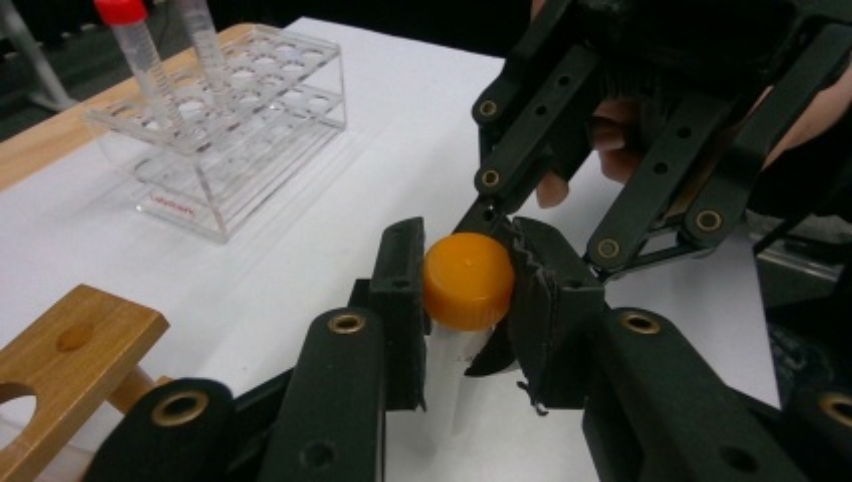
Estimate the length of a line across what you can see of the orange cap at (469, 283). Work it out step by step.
Physical size ≈ 2.0 cm
Edges: (469, 233), (469, 330)
Size in pixels = 330 - 233 = 97 px
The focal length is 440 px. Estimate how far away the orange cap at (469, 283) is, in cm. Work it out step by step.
Depth = focal length * physical size / size in pixels = 440 * 2.0 / 97 = 9.1 cm
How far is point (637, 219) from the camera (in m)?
0.108
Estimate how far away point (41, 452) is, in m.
0.117
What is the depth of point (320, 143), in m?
0.361
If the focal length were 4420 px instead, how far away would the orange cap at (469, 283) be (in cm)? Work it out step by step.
Depth = focal length * physical size / size in pixels = 4420 * 2.0 / 97 = 91.1 cm
